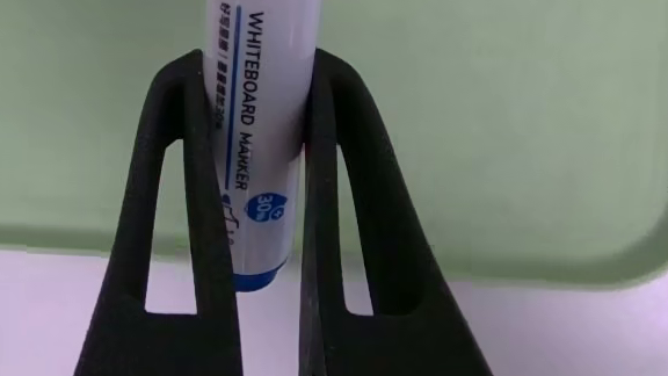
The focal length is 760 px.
Input: How far is the point at column 78, row 131 from me, looking through this camera?
1. 189 millimeters
2. 296 millimeters
3. 120 millimeters
Output: 2
Input: Check: the point at column 662, row 47 nearer than 700 millimeters to camera?
1. Yes
2. No
Output: 1
Input: Say whether the point at column 627, row 70 is located less than 640 millimeters from the camera that shot this.
1. Yes
2. No
Output: 1
Input: What is the distance between the camera and the point at column 48, row 354?
1. 1078 millimeters
2. 1970 millimeters
3. 590 millimeters
4. 323 millimeters
Output: 4
Input: I'd like the distance from the camera to the point at column 325, row 43.
1. 282 millimeters
2. 129 millimeters
Output: 1
Input: I'd like the distance from the camera to the point at column 565, row 45.
1. 277 millimeters
2. 389 millimeters
3. 547 millimeters
4. 197 millimeters
Output: 1
